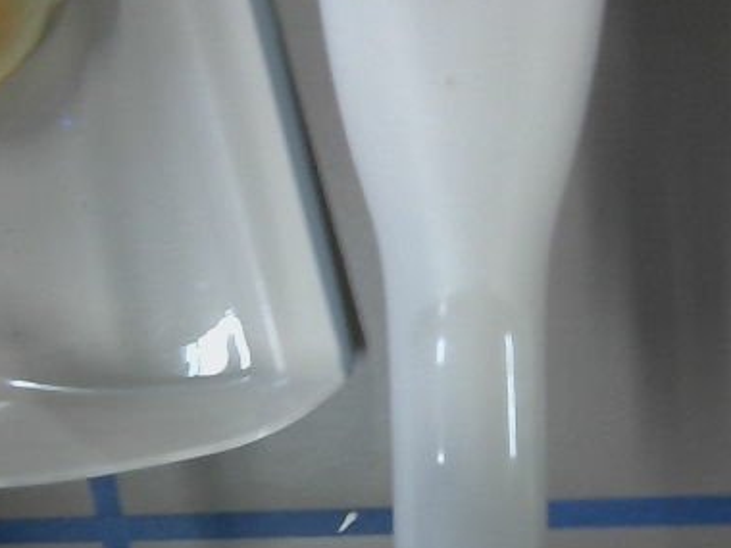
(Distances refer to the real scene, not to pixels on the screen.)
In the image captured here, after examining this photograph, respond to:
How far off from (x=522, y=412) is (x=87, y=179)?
189 mm

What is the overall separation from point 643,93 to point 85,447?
0.195m

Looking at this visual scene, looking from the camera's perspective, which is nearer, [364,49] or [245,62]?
[364,49]

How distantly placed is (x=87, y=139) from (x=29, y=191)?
0.025 metres

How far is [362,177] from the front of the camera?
0.124 m

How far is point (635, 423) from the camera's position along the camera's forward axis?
0.258 m

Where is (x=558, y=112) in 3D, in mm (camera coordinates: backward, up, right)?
(-116, 21, 25)

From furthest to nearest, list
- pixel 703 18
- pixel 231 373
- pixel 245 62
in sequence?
pixel 231 373
pixel 245 62
pixel 703 18

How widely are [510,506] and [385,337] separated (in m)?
0.153

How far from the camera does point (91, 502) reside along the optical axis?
300 mm

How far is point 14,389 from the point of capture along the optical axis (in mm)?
289

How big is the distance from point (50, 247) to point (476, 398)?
0.642 feet

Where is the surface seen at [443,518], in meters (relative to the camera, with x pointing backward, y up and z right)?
(-0.119, -0.033, 0.011)

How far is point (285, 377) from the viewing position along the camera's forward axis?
0.897ft

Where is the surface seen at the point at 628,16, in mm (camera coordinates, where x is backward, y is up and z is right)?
(-233, 67, 68)

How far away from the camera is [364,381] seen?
27.1 centimetres

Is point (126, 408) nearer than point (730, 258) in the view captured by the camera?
No

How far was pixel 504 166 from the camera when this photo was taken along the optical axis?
0.373 feet

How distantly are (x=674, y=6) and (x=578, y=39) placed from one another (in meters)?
0.132

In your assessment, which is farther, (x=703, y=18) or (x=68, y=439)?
(x=68, y=439)

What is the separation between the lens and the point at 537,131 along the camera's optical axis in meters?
0.114

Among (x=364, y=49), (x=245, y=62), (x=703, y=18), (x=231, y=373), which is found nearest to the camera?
(x=364, y=49)

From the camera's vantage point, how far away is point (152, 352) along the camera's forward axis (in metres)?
0.279
